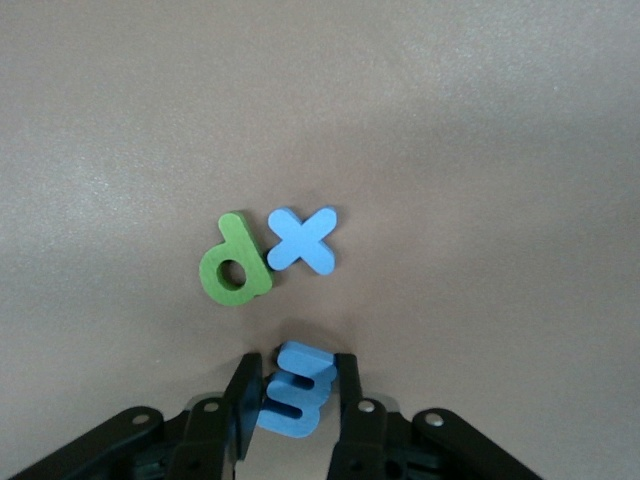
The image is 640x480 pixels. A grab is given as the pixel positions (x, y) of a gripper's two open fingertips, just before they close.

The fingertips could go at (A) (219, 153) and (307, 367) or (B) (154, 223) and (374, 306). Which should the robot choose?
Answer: B

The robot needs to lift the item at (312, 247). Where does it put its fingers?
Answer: [[257, 177], [282, 323]]

